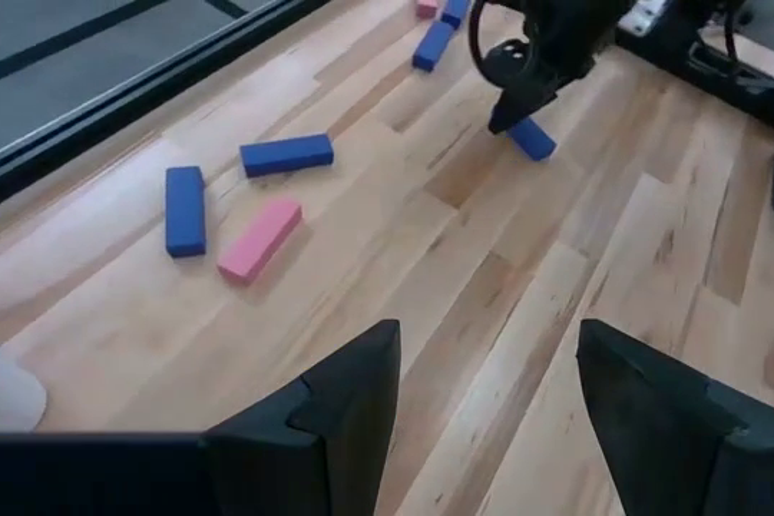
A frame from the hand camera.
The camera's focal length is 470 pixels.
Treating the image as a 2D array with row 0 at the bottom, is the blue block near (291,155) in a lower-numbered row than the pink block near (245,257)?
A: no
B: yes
A
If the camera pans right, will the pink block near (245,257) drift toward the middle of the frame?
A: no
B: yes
A
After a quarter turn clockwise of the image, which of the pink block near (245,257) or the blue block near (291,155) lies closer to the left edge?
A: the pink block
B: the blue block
A
